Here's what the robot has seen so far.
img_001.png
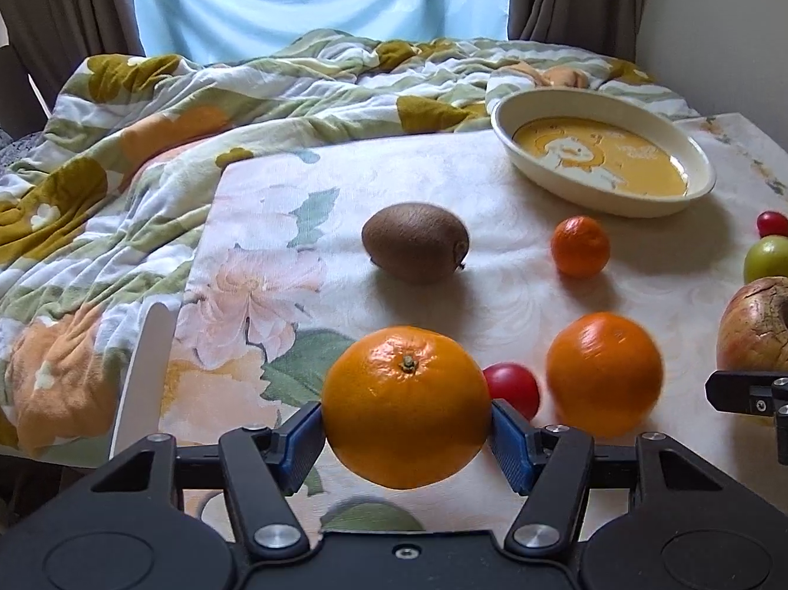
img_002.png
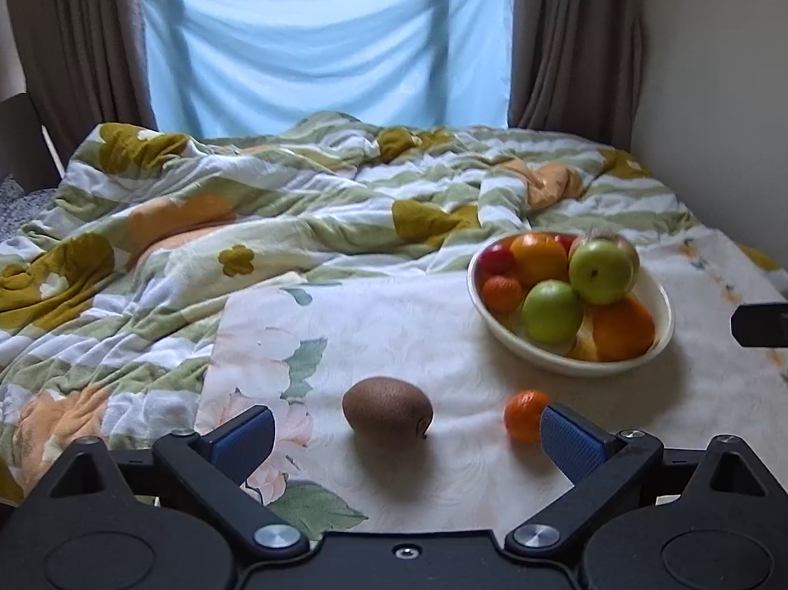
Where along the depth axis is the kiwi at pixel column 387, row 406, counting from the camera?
0.278 meters
